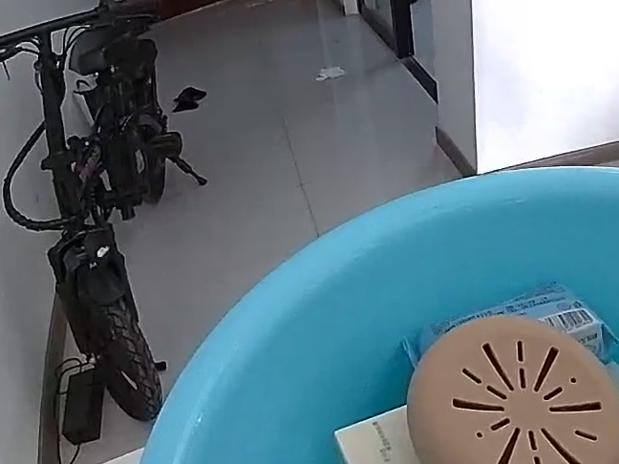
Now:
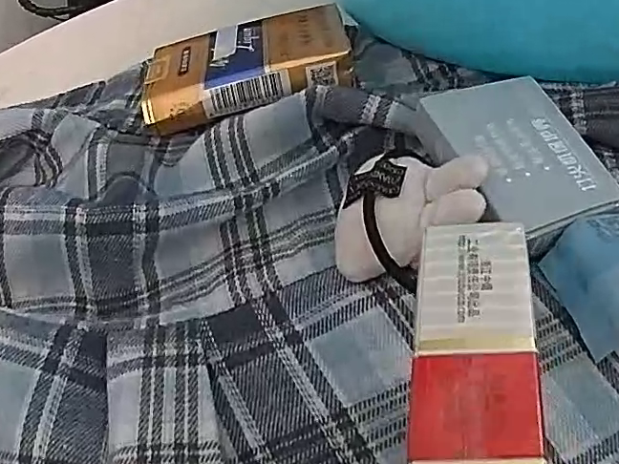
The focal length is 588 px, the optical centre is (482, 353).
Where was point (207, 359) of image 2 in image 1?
out of view
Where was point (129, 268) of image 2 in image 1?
out of view
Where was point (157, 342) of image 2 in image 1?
out of view
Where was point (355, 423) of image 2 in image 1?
out of view
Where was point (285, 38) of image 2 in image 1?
out of view
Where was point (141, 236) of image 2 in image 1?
out of view
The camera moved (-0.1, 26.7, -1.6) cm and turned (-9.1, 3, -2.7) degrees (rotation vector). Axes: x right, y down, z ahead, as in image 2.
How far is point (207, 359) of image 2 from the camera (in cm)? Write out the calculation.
Match in image 1: out of view, so can't triangulate
Depth ≈ 16.2 cm
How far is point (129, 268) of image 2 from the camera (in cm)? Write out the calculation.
Match in image 1: out of view, so can't triangulate
Depth ≈ 16.9 cm
